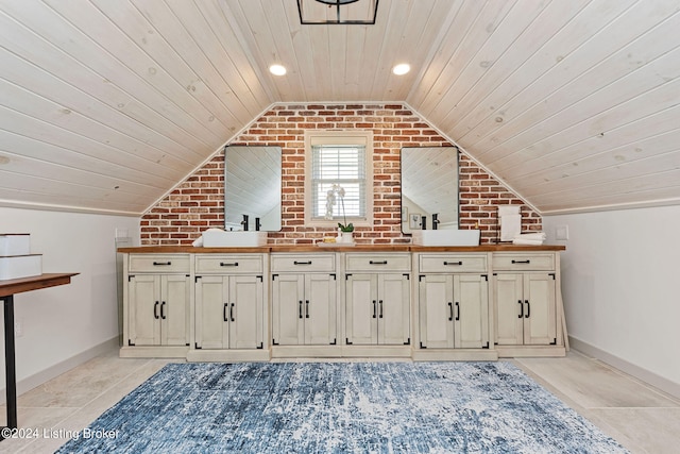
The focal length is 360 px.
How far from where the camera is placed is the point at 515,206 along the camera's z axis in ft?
12.4

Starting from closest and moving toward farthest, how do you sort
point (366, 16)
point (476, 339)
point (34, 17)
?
point (34, 17)
point (366, 16)
point (476, 339)

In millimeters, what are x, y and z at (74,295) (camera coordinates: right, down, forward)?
(-2186, 561, 2986)

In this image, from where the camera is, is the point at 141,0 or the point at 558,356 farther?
the point at 558,356

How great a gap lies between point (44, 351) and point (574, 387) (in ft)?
12.6

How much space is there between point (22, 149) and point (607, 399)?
3.91m

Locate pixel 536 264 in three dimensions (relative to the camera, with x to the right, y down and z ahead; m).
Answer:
(1.75, 0.33, 3.23)

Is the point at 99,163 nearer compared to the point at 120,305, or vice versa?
the point at 99,163

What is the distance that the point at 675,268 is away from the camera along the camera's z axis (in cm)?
242

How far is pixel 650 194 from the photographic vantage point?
247 cm

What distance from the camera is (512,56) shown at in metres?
2.23

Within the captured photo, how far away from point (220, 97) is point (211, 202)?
48.7 inches

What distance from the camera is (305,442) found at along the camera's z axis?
191 cm

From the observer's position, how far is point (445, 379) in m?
2.73

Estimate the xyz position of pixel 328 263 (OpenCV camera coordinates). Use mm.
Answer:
(-99, 321, 3223)

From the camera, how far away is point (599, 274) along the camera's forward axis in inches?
122

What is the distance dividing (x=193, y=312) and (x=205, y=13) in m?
2.28

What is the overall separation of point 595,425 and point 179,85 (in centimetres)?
336

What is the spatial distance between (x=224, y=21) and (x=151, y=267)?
212 centimetres

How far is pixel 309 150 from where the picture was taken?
3889mm

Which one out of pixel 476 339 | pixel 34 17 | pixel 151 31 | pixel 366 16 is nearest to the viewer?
pixel 34 17

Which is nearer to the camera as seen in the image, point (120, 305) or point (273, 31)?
point (273, 31)

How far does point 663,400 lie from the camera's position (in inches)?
92.8
